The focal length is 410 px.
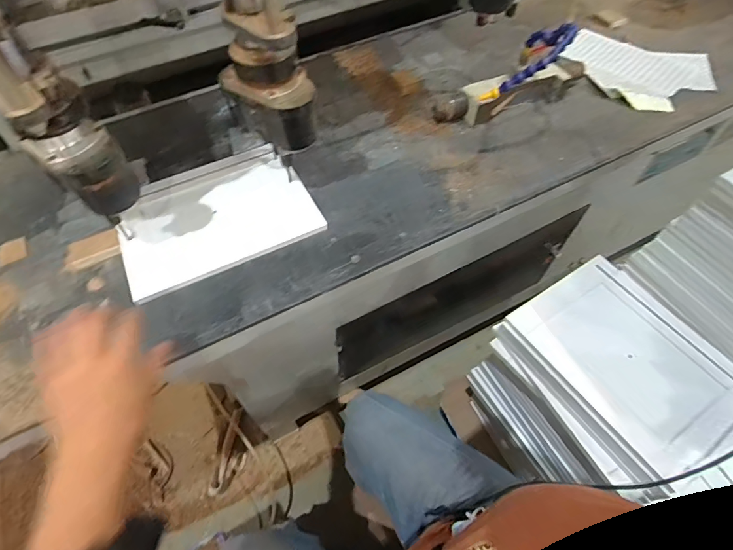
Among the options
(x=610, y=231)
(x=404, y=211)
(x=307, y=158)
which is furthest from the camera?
(x=610, y=231)

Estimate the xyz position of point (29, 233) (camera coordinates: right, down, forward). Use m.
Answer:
(-0.531, -0.066, 0.613)

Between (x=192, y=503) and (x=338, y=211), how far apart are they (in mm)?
935

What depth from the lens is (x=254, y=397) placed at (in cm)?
84.6

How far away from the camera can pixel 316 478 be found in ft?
3.68

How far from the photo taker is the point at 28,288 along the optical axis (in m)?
0.55

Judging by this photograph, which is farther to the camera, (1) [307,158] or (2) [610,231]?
(2) [610,231]

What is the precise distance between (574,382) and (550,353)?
48mm

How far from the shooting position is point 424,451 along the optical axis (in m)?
0.65

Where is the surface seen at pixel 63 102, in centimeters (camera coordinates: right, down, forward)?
(-31.8, -18.1, 41.0)

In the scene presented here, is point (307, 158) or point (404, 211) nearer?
point (404, 211)

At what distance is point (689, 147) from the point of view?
3.334 ft

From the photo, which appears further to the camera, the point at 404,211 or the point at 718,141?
the point at 718,141

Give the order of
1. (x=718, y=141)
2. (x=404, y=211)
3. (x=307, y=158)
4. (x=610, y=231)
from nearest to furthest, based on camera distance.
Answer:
(x=404, y=211), (x=307, y=158), (x=718, y=141), (x=610, y=231)

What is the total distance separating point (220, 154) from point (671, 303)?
2.541ft

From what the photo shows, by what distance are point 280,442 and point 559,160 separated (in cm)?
98.9

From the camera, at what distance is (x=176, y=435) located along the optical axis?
1171mm

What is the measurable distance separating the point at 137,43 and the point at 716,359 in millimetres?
1039

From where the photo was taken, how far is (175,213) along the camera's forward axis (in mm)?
621

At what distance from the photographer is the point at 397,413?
2.275ft

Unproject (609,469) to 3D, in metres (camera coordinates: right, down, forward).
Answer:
(0.331, 0.266, 0.586)

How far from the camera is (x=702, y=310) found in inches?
24.74

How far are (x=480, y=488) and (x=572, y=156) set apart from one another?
0.55 m
